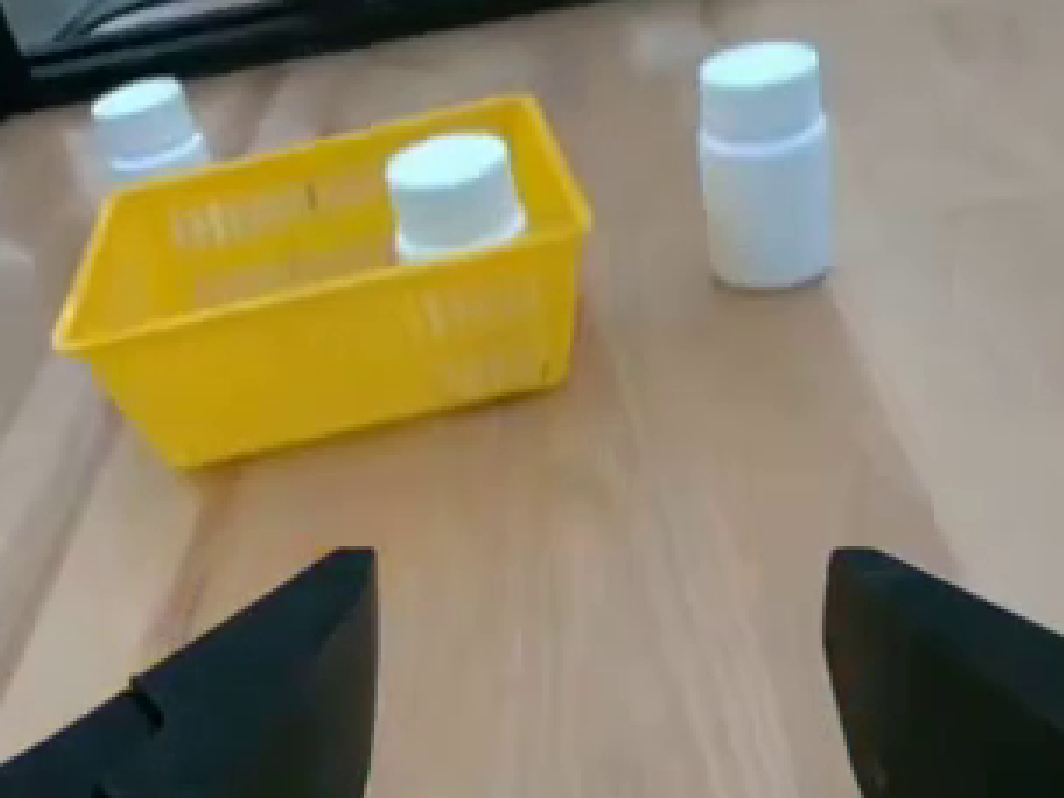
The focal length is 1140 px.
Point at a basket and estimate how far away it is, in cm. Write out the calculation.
Position in the image: (327, 288)
Edges: (58, 348), (591, 227)
Size in pixels = √((591 − 58)² + (348 − 227)²) = 547 px
Actual size ≈ 14.9 cm
Depth = focal length × actual size / size in pixels = 1140 × 14.9 / 547 = 31.1 cm
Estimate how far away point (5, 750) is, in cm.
27.4
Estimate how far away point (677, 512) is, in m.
0.296
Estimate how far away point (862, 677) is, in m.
0.096
